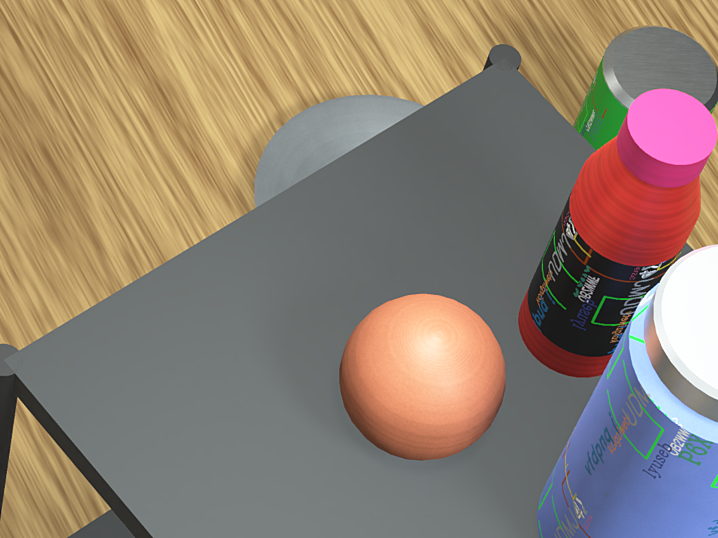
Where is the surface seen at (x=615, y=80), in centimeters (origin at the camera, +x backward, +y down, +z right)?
(-135.1, -10.0, 13.6)

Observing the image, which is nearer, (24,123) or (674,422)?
(674,422)

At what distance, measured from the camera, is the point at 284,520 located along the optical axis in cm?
86.0

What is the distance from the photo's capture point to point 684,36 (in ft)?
4.513

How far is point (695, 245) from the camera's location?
4.771ft

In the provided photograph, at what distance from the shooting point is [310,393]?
2.915ft

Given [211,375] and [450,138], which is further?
[450,138]

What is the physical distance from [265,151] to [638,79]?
212 millimetres

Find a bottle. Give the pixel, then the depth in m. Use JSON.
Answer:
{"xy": [618, 233], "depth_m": 0.839}

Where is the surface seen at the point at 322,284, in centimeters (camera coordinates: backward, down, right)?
(-91.4, 0.5, -1.3)

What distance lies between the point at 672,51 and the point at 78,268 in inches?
13.39

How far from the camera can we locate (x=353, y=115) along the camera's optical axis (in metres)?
1.441

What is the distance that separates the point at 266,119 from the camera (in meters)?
1.447

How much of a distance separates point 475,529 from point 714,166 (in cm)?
65.6

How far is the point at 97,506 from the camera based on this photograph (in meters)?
1.296

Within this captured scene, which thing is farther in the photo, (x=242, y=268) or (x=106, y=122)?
(x=106, y=122)

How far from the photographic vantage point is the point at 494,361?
852mm

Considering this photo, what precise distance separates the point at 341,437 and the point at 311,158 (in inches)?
22.00
